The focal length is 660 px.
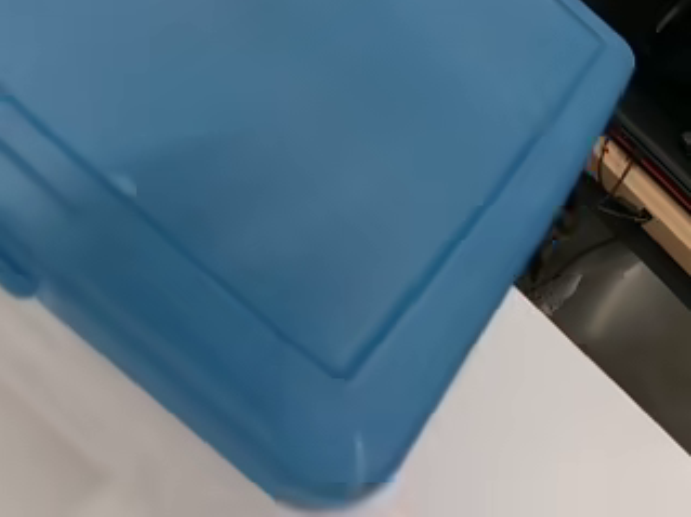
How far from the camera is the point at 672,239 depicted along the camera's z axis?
3.268ft

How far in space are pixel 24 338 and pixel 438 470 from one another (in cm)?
26.9

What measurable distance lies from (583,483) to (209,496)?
0.293 metres

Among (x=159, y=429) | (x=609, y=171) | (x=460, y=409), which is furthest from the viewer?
(x=609, y=171)

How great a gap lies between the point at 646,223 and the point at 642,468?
0.560 meters

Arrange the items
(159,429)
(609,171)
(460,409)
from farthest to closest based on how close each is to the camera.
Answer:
(609,171) > (460,409) > (159,429)

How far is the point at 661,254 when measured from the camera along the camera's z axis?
1019 millimetres

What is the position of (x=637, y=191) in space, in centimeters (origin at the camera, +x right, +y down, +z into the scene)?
(44.6, -10.3, 100.9)

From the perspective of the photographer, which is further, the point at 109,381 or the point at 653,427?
the point at 653,427

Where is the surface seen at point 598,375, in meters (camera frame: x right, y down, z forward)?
(0.222, 0.103, 0.579)

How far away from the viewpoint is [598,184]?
1.017m

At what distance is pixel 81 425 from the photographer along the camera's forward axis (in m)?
0.350

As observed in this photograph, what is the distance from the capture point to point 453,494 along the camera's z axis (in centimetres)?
43.9

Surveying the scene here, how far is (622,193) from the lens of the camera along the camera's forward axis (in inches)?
39.78

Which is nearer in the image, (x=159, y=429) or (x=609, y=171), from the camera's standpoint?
(x=159, y=429)

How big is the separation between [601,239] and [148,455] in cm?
90.9

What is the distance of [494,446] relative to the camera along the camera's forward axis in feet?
1.568

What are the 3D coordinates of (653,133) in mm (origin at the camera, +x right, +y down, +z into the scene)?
(483, -198, 1040)

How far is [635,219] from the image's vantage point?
1.005 metres

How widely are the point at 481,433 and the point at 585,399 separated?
0.418ft

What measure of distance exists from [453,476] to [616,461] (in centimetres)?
16.8

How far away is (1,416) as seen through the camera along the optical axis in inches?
13.12

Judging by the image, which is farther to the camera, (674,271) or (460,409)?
(674,271)
